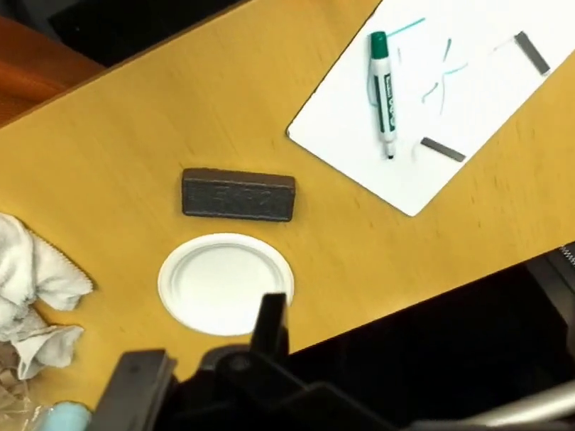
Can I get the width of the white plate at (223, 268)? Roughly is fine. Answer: 171 millimetres
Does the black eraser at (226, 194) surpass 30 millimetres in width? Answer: yep
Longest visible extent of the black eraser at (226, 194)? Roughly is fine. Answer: 124 millimetres
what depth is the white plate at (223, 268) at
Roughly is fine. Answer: 667 millimetres
